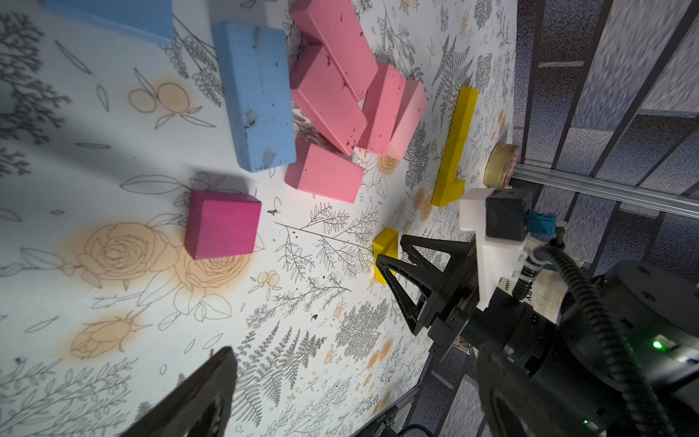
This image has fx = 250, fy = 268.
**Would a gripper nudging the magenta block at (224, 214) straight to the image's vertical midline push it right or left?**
right

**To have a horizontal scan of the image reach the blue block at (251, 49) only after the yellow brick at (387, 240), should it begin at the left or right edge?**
right

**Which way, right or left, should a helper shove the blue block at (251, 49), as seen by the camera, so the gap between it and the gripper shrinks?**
right

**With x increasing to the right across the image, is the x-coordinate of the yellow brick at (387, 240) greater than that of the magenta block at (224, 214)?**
yes

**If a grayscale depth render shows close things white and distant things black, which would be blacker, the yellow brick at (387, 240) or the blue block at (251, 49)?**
the yellow brick

